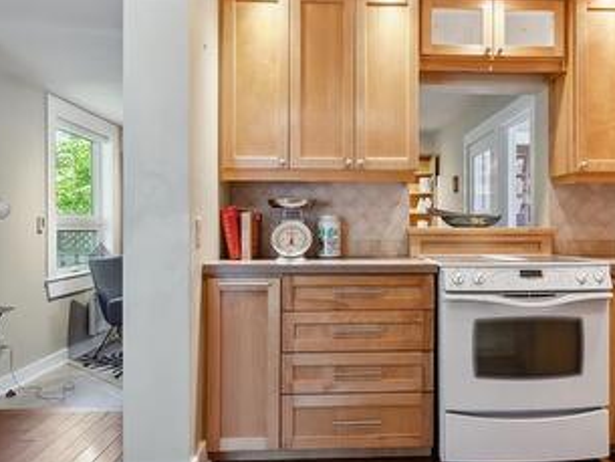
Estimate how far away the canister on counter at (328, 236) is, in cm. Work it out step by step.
Edges: (330, 214), (330, 257)
True span ~ 23.4 cm
Apparent span = 257 - 214 = 43 px
Focal length ~ 530 px
Depth = focal length * true span / apparent span = 530 * 23.4 / 43 = 288.4 cm
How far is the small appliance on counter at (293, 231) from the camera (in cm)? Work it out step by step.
Edges: (290, 196), (290, 259)
True span ~ 31.4 cm
Apparent span = 259 - 196 = 63 px
Depth = focal length * true span / apparent span = 530 * 31.4 / 63 = 264.2 cm
